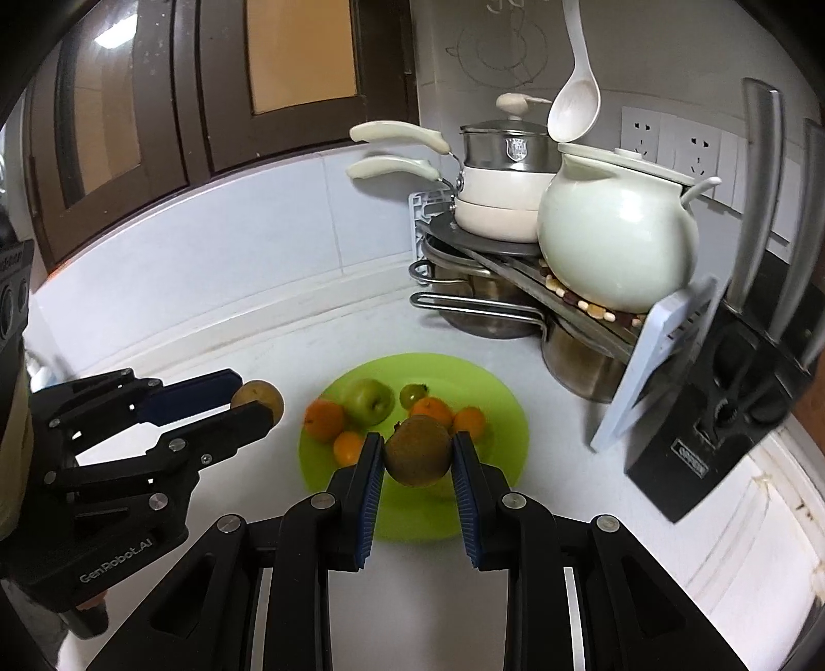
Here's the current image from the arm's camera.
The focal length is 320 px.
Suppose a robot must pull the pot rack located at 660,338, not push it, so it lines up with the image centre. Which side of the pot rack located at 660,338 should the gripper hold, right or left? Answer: left
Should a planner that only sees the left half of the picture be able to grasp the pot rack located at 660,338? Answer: no
